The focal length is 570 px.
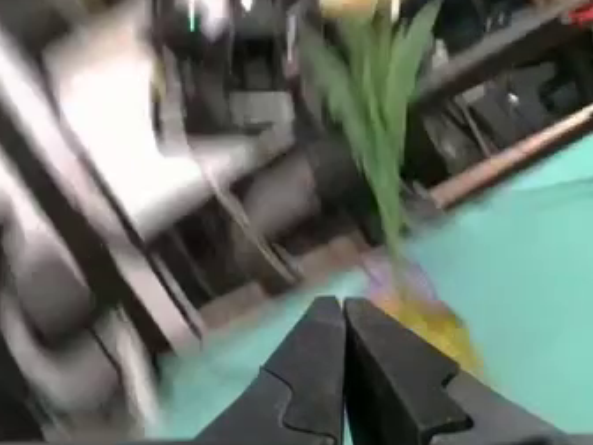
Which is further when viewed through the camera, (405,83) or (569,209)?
(569,209)

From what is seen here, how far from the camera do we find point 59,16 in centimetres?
359.4

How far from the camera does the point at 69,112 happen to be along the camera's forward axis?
386.9 cm

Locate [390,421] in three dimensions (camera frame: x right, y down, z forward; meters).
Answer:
(0.012, 0.025, 0.072)

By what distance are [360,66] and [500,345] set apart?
264mm

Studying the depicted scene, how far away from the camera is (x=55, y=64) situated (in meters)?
3.745

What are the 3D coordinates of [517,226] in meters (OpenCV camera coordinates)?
(0.246, 0.005, 0.636)

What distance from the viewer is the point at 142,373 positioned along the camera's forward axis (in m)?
0.772

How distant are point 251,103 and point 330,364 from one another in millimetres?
466

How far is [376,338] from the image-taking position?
0.280 feet

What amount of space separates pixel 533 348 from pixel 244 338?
0.442 m

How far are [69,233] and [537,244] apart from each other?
596mm

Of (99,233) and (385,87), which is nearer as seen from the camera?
(385,87)

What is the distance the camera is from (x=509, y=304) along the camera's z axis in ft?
1.667

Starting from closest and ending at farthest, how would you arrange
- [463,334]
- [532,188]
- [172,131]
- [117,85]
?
[463,334], [172,131], [532,188], [117,85]

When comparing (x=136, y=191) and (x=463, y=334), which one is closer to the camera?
(x=463, y=334)

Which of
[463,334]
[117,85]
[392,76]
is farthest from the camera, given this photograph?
[117,85]

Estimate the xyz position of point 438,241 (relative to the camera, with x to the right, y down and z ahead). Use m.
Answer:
(0.180, 0.023, 0.727)

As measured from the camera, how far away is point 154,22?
1.773ft

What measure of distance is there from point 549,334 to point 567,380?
60 millimetres

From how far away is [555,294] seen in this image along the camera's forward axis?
48.2cm

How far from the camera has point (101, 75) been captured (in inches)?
150.21
